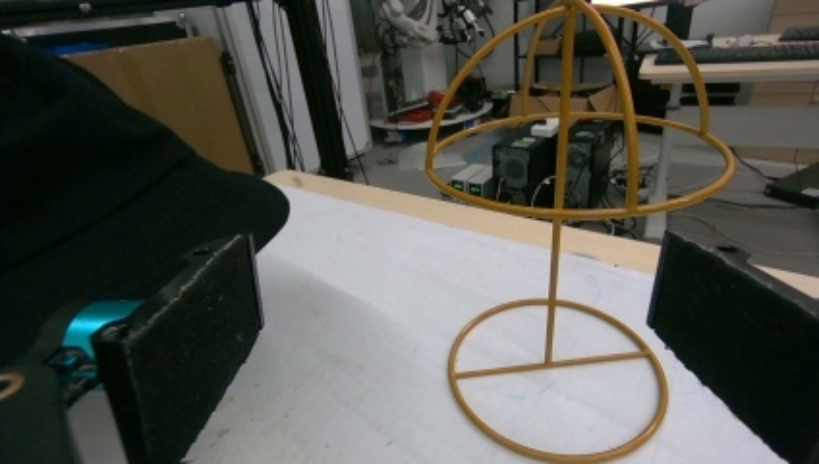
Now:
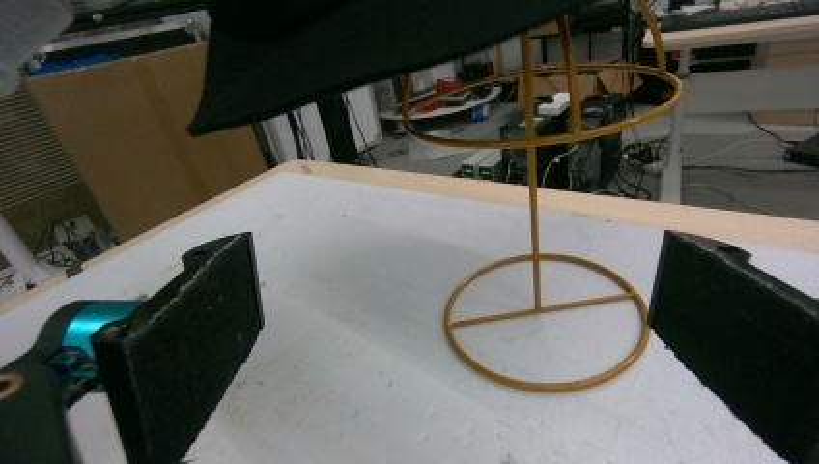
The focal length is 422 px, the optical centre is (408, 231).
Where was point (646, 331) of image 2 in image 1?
[663, 397]
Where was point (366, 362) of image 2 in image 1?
[363, 414]
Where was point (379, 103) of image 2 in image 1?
[371, 110]
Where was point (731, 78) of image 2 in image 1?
[718, 113]
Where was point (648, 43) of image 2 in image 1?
[644, 74]
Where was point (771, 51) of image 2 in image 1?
[755, 90]
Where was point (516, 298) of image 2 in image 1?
[524, 349]
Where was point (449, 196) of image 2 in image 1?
[449, 224]
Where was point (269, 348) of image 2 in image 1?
[256, 391]
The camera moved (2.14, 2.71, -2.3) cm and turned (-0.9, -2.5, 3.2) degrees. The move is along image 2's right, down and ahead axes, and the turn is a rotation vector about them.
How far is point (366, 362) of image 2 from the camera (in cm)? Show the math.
Match in image 1: (363, 414)
Lens distortion: small
Corrected for the turn = (363, 414) rotated by (0.9, 2.5, -3.2) degrees = (392, 407)
Parallax in y = 407 - 362 = 45 px
Pixels from centre = 407 - 231 = 176 px
Depth = (focal length · move down - pixels from centre · move ahead) / parallax = (422 · 2.71 - 176 · (-2.3)) / 45 = (1143.62 - (-404.8)) / 45 = 1548.42 / 45 = 34.4 cm
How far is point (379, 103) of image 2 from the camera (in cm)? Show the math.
Match in image 1: (371, 110)
Lens distortion: small
Corrected for the turn = (371, 110) rotated by (0.9, 2.5, -3.2) degrees = (382, 105)
Parallax in x = 382 - 379 = 3 px, too small to triangulate
Estimated depth ≈ 327.2 cm
